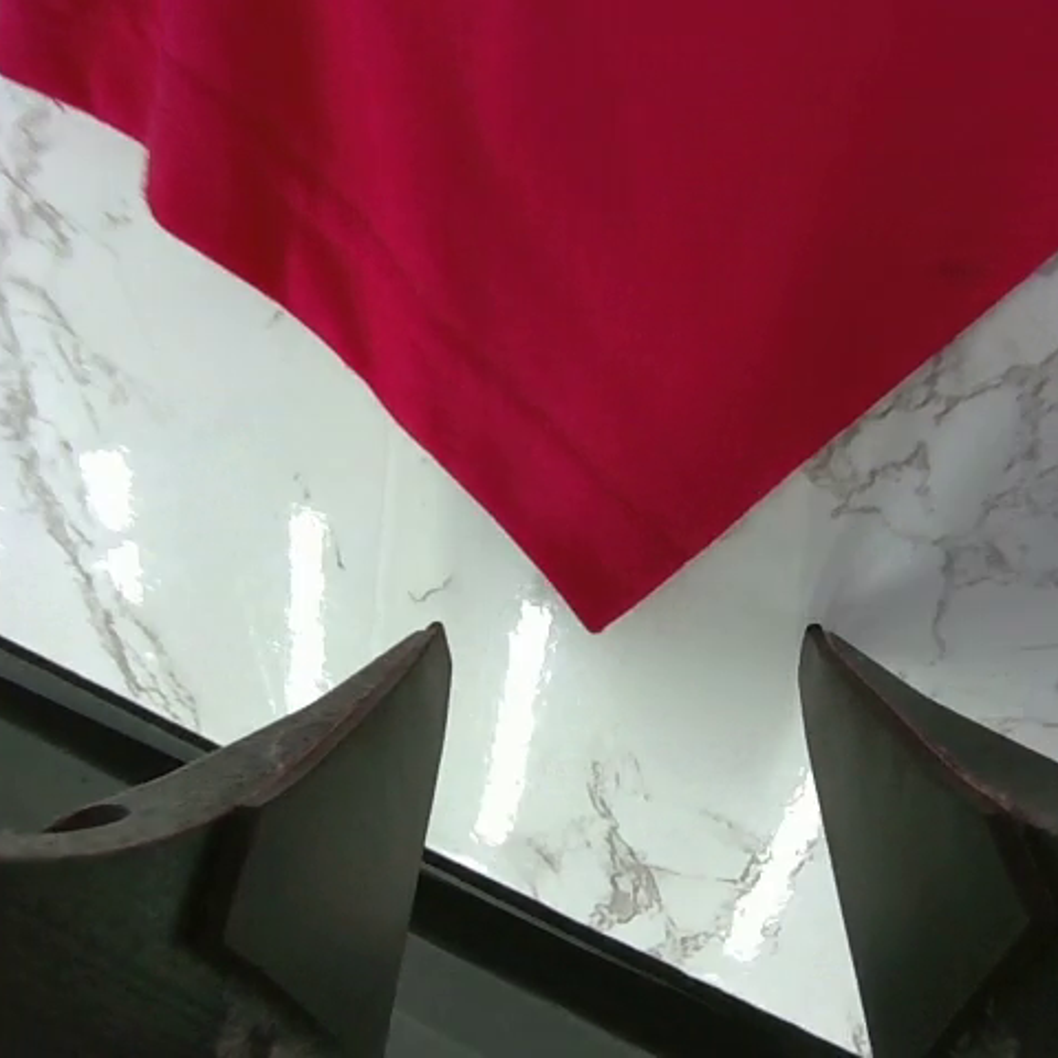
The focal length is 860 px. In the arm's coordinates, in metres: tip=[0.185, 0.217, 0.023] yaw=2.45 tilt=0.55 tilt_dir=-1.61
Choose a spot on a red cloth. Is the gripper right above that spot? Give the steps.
Red cloth: at (624, 247)
Going straight down, the gripper lands at: (650, 609)
Gap right in the picture ≈ -0.003 m
Gap up in the picture ≈ 0.066 m
Picture right, in the arm's axes = (cos(yaw), sin(yaw)) = (cos(2.45), sin(2.45)) = (-0.770, 0.638)
Picture up, in the arm's axes = (-sin(yaw), cos(yaw)) = (-0.638, -0.770)
Move = gap right · picture right + gap up · picture up = -0.003 · (-0.770, 0.638) + 0.066 · (-0.638, -0.770) = (-0.040, -0.053) m
New position = tip + move = (0.185, 0.217) + (-0.040, -0.053) = (0.145, 0.164) m
Distance to move = √((-0.040)² + (-0.053)²) = 0.066 m
Lined up (within 0.02 m)? 0.066 ≥ 0.02, so no
